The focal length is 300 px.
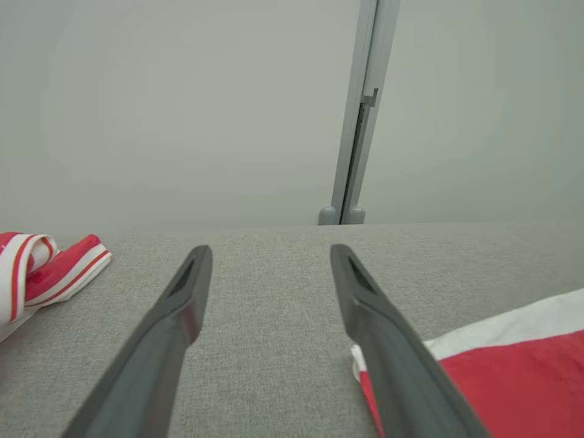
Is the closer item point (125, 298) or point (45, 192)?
point (125, 298)

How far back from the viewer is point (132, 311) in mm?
235

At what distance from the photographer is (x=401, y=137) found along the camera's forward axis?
674 millimetres

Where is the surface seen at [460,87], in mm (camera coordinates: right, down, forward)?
(350, -273, 638)

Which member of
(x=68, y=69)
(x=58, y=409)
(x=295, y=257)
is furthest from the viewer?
(x=68, y=69)

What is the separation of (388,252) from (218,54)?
1.527 ft

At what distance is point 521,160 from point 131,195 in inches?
36.27

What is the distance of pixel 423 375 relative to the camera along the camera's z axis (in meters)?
0.06

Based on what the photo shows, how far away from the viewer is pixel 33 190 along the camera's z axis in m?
0.60

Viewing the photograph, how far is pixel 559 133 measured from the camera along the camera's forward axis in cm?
71.5

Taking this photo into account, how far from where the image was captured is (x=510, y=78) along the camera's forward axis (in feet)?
2.10

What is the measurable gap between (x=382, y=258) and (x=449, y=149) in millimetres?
501

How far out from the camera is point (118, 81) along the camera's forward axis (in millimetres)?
539

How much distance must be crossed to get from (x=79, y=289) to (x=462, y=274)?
1.201 ft

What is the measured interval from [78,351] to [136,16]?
54.6 centimetres

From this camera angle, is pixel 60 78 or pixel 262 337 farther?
pixel 60 78

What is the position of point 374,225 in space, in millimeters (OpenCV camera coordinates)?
(113, 9, 412)

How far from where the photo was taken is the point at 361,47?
1.910 ft

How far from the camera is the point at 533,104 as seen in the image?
2.213 feet

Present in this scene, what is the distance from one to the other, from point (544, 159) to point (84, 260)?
3.160 feet

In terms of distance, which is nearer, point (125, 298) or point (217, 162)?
point (125, 298)

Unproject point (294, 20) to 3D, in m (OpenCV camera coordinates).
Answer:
(0.004, -0.355, 0.541)

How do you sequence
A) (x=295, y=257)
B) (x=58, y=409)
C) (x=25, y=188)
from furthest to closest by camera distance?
(x=25, y=188) → (x=295, y=257) → (x=58, y=409)
